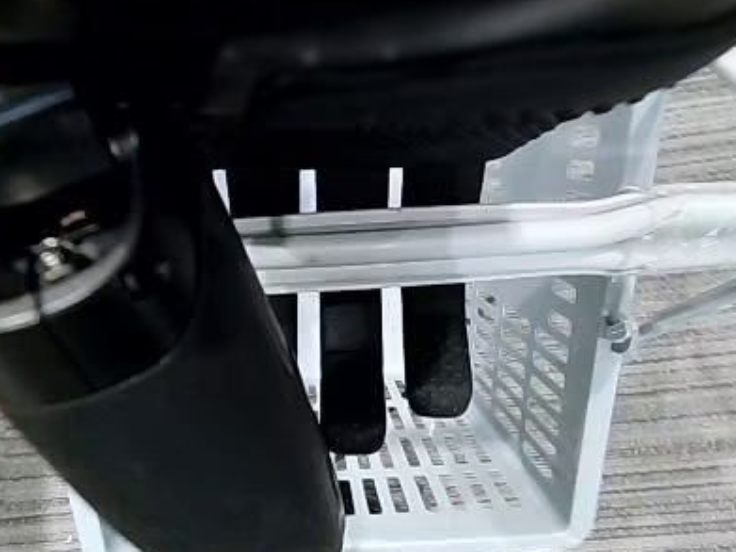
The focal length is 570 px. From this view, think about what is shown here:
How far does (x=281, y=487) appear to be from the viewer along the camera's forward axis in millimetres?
73

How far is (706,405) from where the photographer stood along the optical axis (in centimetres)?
62.1

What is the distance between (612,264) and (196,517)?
9.2 cm

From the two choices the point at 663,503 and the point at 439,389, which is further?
the point at 663,503

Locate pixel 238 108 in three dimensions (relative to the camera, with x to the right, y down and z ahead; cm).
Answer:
(-1.4, -1.8, 6.2)

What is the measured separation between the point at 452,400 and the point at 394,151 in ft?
0.245

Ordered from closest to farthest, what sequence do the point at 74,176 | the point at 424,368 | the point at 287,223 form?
the point at 74,176
the point at 287,223
the point at 424,368

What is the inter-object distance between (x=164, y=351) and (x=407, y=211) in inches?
2.46

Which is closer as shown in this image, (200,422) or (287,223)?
(200,422)

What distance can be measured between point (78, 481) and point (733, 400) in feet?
2.303

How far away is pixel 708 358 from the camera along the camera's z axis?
0.635 m

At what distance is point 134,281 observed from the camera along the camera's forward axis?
5.1 cm

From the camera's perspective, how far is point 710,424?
61.5cm

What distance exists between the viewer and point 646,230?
0.380 ft

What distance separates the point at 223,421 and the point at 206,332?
0.038ft

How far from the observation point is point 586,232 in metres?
0.111

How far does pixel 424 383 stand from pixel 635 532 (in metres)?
0.573

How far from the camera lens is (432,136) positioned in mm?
77

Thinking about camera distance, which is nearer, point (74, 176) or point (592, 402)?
point (74, 176)

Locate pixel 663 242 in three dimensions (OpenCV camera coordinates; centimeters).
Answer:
(5.7, -0.6, 12.0)

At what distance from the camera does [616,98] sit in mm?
71

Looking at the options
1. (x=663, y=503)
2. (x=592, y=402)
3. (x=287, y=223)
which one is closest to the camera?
(x=287, y=223)

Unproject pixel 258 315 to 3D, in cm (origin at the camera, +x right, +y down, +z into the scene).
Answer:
(-1.3, 0.5, 6.6)
